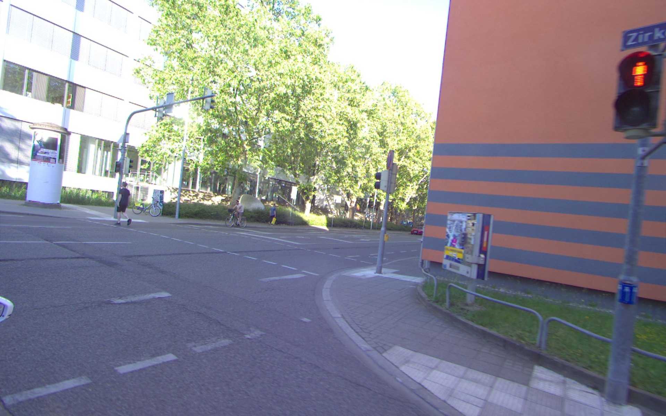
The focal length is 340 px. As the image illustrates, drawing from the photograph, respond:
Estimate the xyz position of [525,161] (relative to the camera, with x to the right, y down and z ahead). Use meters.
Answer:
(4.19, -1.19, 7.52)

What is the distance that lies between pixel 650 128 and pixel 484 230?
9.01ft

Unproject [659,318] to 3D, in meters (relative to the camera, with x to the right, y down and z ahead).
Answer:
(6.11, 1.83, 6.42)

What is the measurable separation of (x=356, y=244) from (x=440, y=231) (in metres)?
12.0

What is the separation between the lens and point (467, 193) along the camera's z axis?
26.7ft

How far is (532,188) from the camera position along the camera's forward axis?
745 centimetres

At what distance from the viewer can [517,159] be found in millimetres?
7624

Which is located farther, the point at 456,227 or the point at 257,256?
the point at 257,256

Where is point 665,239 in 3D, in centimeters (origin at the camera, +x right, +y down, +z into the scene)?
(612, 39, 632)

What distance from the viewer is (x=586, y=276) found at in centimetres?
691

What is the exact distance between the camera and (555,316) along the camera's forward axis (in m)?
5.56

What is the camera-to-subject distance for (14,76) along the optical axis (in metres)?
27.9

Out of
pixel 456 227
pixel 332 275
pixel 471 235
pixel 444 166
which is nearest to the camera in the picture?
pixel 471 235

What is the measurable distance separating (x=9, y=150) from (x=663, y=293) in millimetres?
34934

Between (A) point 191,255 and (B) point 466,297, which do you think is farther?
(A) point 191,255

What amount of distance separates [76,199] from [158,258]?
18502 millimetres

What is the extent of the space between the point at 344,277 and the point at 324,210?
4398 centimetres

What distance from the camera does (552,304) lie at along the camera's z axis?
6.58 metres

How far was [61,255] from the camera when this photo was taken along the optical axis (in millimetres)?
7061

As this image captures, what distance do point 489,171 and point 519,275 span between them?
7.63ft

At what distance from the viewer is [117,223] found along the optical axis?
1457cm

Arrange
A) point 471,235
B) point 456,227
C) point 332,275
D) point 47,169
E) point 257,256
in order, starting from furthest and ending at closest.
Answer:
point 47,169 > point 257,256 > point 332,275 > point 456,227 > point 471,235

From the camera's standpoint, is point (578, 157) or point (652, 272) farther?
point (578, 157)
